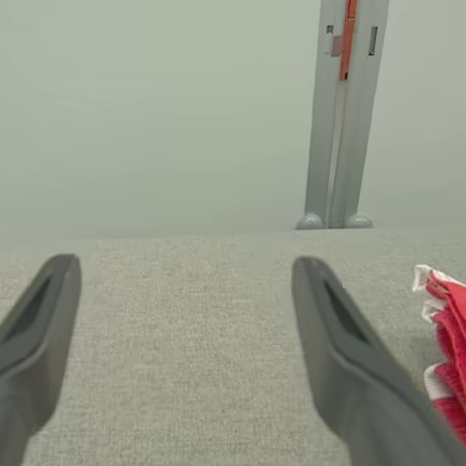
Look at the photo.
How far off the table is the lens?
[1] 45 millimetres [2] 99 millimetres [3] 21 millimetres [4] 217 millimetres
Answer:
[4]
